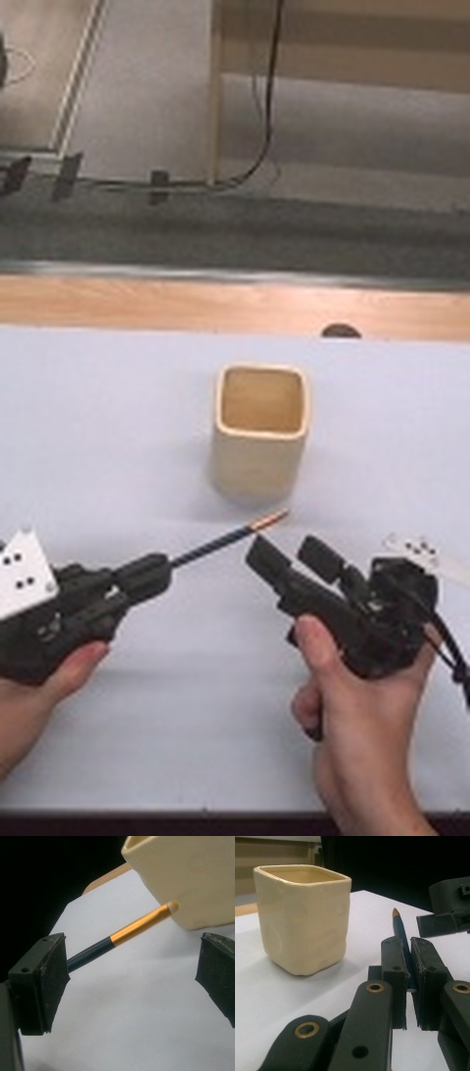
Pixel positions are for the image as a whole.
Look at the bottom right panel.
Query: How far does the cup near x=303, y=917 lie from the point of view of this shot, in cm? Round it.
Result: 21 centimeters
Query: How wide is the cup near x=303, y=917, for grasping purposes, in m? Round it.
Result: 0.10 meters
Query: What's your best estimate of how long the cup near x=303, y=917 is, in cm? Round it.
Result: 14 centimeters
